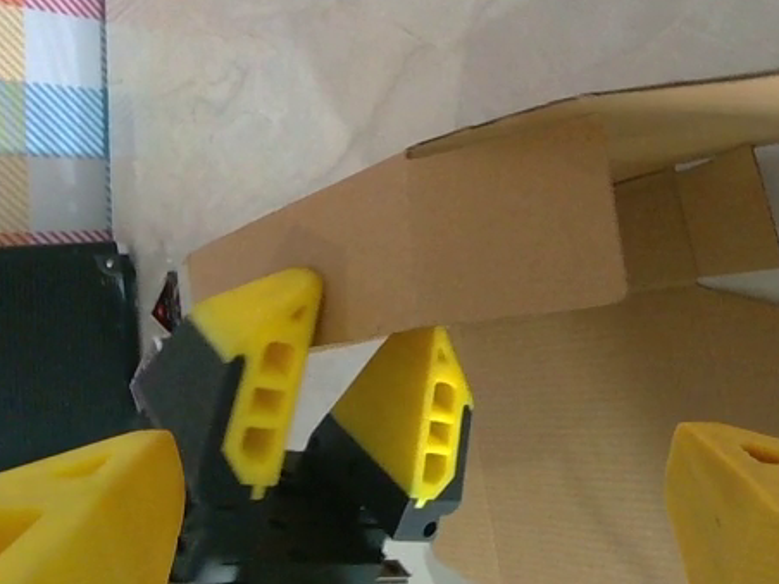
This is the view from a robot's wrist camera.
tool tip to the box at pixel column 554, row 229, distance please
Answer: About 8 cm straight-line.
